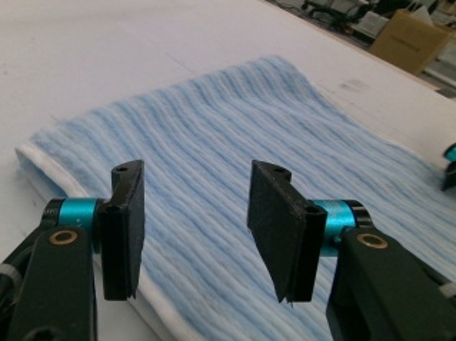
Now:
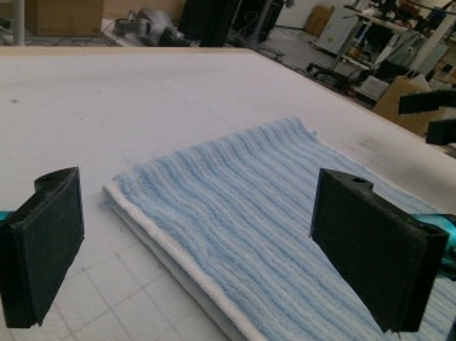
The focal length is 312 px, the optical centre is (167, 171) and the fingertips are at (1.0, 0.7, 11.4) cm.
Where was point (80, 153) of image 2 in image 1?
out of view
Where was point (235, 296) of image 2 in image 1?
[159, 278]
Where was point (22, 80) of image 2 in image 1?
out of view
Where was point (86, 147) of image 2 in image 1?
[6, 106]
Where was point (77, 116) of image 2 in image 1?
[0, 69]
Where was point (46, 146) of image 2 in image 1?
out of view
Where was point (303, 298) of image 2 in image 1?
[246, 274]
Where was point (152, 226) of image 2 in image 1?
[73, 185]
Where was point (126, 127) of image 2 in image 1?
[60, 79]
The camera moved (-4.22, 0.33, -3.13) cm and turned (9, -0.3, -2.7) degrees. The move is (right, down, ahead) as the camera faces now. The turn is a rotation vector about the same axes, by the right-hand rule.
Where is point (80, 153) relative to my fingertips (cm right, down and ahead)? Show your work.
Match in image 1: out of view, so can't triangulate
Depth by eye ~ 23.1 cm
Right of the camera = (x - centre x) * depth / focal length = (80 - 167) * 23.1 / 312 = -6.4 cm
Down from the camera = (y - centre y) * depth / focal length = (153 - 171) * 23.1 / 312 = -1.3 cm
Offset = (right, down, depth) - fingertips = (-6.4, -1.3, 23.1) - (1.0, 0.7, 11.4) = (-7.4, -2.0, 11.7) cm
Would closing now pinch that exact spot? no
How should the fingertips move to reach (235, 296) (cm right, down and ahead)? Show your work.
Match in image 1: (159, 278)
Lens distortion: small
With the camera's turn undone = (159, 278) rotated by (-9, 0.3, 2.7) degrees = (154, 336)
Shift in x = 154 - 235 = -81 px
Pixels from centre = 154 - 167 = -13 px
Depth = (focal length * move right - pixels from centre * move ahead) / shift = (312 * (-4.22) - (-13) * (-3.13)) / (-81) = (-1316.64 - 40.69) / (-81) = -1357.33 / (-81) = 16.8 cm
Right of the camera = (x - centre x) * depth / focal length = (235 - 167) * 16.8 / 312 = 3.7 cm
Down from the camera = (y - centre y) * depth / focal length = (296 - 171) * 16.8 / 312 = 6.7 cm
Offset = (right, down, depth) - fingertips = (3.7, 6.7, 16.8) - (1.0, 0.7, 11.4) = (2.7, 6.0, 5.4) cm
Would closing now pinch that exact spot? no
